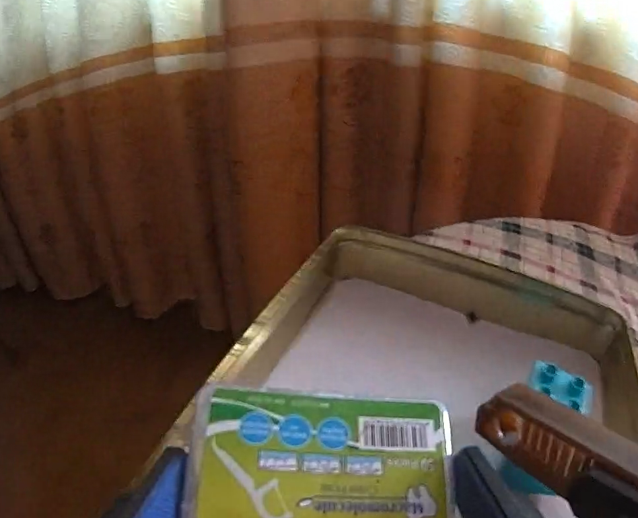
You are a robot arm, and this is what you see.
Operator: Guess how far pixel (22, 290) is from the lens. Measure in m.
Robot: 1.25 meters
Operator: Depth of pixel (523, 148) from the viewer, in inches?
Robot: 23 inches
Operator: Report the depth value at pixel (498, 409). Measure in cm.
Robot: 12 centimeters
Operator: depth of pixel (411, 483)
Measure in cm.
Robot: 9 centimeters
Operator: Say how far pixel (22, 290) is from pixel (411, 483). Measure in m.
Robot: 1.64 meters
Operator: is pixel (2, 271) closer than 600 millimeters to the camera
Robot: no
